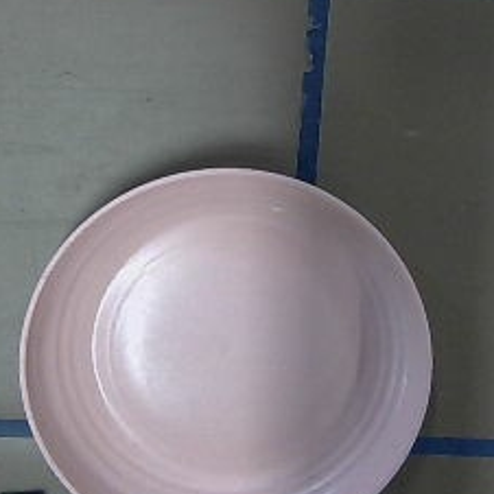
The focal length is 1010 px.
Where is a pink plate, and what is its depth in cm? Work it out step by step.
Pixel: (228, 333)
Edges: (22, 362), (429, 362)
Size in the image = 429 − 22 = 407 px
True size ≈ 20.4 cm
Depth = focal length × true size / size in the image = 1010 × 20.4 / 407 = 50.6 cm
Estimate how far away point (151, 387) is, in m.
0.523
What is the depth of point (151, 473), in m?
0.525
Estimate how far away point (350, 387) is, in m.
0.528
